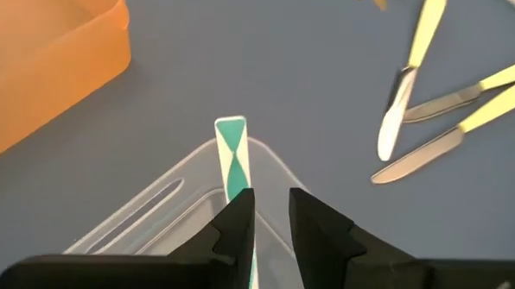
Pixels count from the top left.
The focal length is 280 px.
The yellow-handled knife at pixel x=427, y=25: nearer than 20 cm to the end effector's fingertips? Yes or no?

no

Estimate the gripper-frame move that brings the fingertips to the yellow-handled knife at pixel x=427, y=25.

right by 17.7 cm, up by 7.9 cm and forward by 21.6 cm

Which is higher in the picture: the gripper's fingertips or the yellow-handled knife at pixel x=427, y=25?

the yellow-handled knife at pixel x=427, y=25

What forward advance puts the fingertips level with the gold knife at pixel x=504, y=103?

17.3 cm

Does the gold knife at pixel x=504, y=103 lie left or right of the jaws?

right

